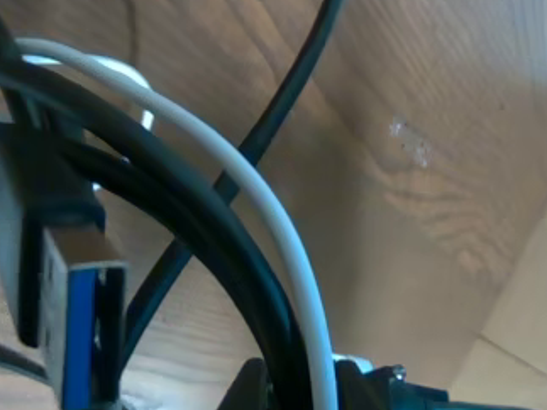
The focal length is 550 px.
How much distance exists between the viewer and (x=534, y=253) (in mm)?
816

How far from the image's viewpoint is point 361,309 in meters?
0.483

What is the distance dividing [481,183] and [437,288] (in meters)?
0.127

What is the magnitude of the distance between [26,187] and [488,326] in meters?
0.848

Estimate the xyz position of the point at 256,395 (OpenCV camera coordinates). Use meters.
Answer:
(-0.002, 0.028, 0.080)

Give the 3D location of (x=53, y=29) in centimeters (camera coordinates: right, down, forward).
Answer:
(-7.7, -6.2, 19.6)

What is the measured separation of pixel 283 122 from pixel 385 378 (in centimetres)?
15.5

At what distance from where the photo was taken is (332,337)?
46.3 cm

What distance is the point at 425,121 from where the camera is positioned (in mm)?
430

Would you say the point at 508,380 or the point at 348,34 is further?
the point at 508,380

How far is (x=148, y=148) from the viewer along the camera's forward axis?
8.3 centimetres

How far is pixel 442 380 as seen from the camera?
78.3 centimetres

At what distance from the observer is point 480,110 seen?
1.647ft

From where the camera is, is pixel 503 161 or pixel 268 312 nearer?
pixel 268 312

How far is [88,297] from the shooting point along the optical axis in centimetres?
7.1

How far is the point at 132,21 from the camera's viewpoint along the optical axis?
216 millimetres

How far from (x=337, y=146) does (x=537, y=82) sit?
355 mm

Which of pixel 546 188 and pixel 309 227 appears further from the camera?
pixel 546 188

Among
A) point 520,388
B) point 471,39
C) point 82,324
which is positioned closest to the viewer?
point 82,324

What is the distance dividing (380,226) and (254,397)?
1.237 ft

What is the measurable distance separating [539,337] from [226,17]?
2.381 ft

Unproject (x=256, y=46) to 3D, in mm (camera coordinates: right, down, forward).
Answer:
(-8, -77, 267)

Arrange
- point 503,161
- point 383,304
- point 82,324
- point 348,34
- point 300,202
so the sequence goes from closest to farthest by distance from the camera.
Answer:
point 82,324, point 348,34, point 300,202, point 383,304, point 503,161
